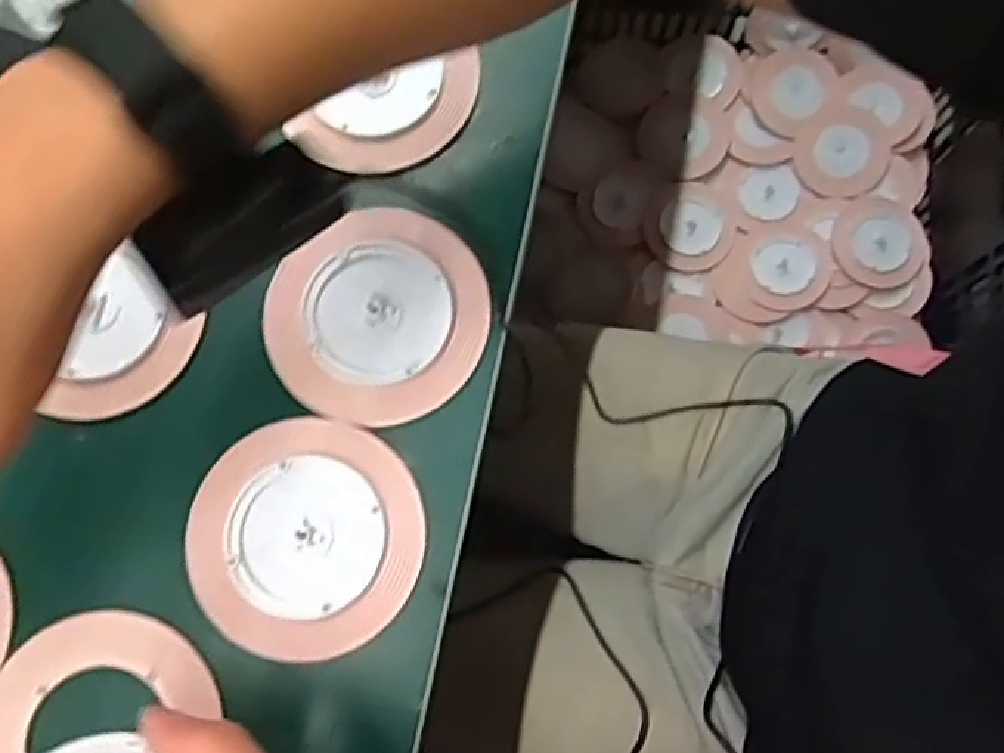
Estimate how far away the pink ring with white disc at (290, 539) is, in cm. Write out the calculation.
Edges: (304, 416), (304, 663)
Real size ≈ 10.8 cm
Apparent size = 663 - 416 = 247 px
Focal length ≈ 880 px
Depth = focal length · real size / apparent size = 880 · 10.8 / 247 = 38.5 cm
